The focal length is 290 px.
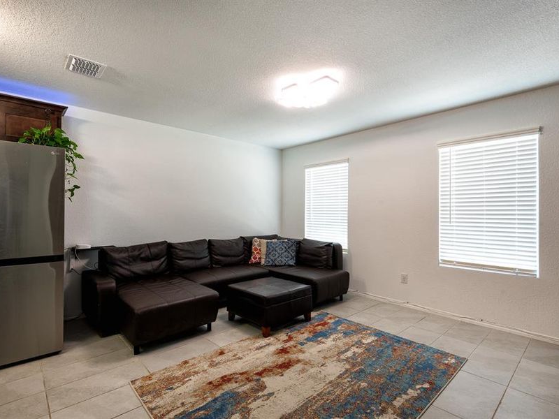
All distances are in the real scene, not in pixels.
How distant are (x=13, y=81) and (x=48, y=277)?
1971 millimetres

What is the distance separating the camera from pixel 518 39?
83.4 inches

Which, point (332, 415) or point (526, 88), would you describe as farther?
point (526, 88)

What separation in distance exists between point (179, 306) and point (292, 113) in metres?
2.65

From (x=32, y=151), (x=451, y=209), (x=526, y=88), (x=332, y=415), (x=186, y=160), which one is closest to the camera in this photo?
(x=332, y=415)

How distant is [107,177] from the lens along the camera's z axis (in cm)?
371

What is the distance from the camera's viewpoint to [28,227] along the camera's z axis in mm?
2443

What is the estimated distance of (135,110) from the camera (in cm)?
361

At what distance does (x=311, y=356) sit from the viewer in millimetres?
2568

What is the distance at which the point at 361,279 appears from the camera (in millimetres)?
4466

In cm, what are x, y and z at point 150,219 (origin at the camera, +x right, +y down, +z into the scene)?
(-186, 15, 411)

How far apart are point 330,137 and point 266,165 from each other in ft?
4.44

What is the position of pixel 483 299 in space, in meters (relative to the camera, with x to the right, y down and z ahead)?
(2.33, 1.04, 3.31)

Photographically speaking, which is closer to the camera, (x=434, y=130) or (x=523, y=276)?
(x=523, y=276)

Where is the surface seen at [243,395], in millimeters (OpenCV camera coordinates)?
(-254, 1307, 2009)

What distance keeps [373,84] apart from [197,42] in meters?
1.72

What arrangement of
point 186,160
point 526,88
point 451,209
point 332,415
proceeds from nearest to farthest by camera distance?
point 332,415 < point 526,88 < point 451,209 < point 186,160

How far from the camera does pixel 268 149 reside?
5.66 meters

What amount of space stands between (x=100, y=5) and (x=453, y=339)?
4.06 metres

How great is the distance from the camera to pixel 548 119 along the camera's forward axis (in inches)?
115

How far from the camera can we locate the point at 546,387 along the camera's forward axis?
2139 mm

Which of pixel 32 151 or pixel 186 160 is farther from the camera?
pixel 186 160

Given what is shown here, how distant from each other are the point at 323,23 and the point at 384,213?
289cm
